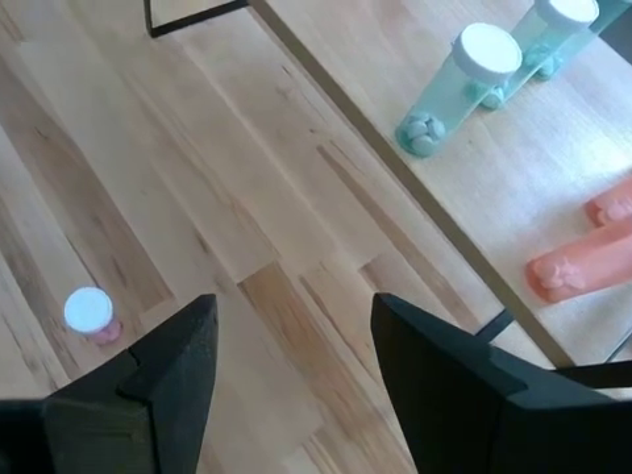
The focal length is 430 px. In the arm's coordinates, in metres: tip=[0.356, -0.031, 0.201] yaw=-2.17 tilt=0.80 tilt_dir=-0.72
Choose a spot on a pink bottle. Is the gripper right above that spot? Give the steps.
Pink bottle: at (90, 316)
Going straight down, the gripper lands at: (239, 389)
Gap right in the picture ~ -0.092 m
Gap up in the picture ~ 0.032 m
Picture right, in the arm's axes = (cos(yaw), sin(yaw)) = (cos(-2.17), sin(-2.17)) = (-0.564, -0.826)
Picture up, in the arm's axes = (-sin(yaw), cos(yaw)) = (0.826, -0.564)
Move = gap right * picture right + gap up * picture up = -0.092 * (-0.564, -0.826) + 0.032 * (0.826, -0.564) = (0.078, 0.058) m
New position = tip + move = (0.356, -0.031) + (0.078, 0.058) = (0.434, 0.027) m
Distance to move = sqrt(0.078**2 + 0.058**2) = 0.097 m
Lined up (within 0.02 m)? 0.097 >= 0.02, so no
